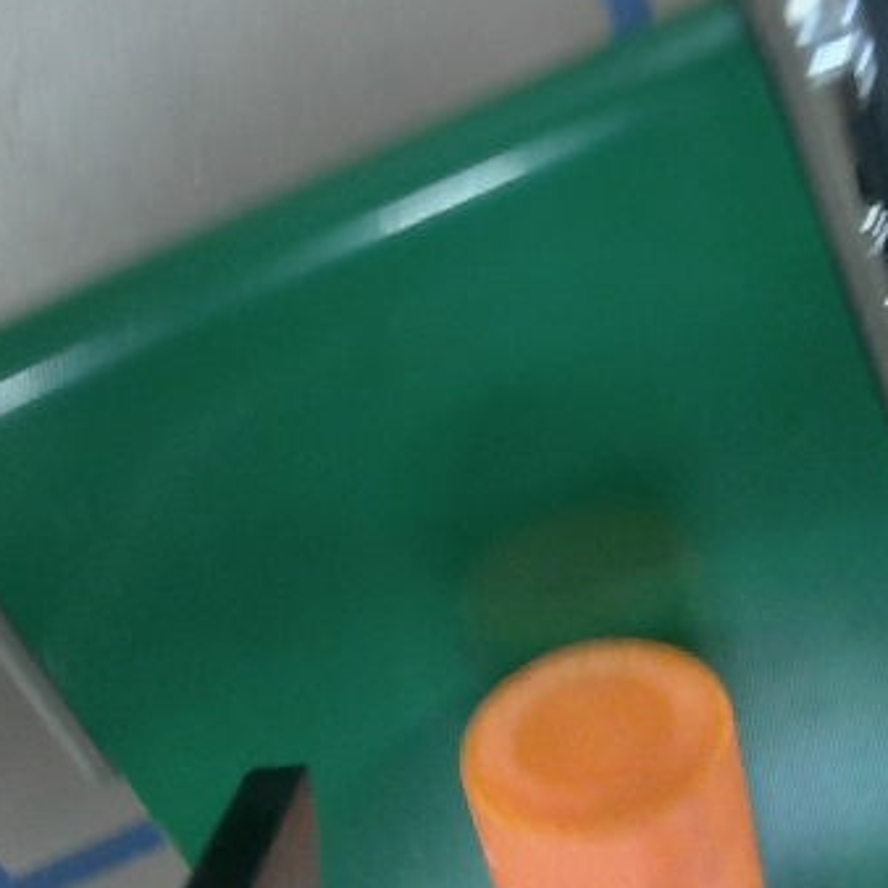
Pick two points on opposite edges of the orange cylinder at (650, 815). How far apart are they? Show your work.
Actual size ≈ 4.3 cm
Edge pixels: (485, 845), (746, 798)
Size in pixels = √((746 - 485)² + (845 - 798)²) = 265 px
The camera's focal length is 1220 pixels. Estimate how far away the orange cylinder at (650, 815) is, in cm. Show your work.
Distance = focal length × actual size / size in pixels = 1220 × 4.3 / 265 = 19.8 cm
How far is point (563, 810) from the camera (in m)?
0.190
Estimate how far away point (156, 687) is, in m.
0.212
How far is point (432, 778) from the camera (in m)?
0.222
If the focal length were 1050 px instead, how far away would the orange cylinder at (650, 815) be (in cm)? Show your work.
Distance = focal length × actual size / size in pixels = 1050 × 4.3 / 265 = 17.0 cm
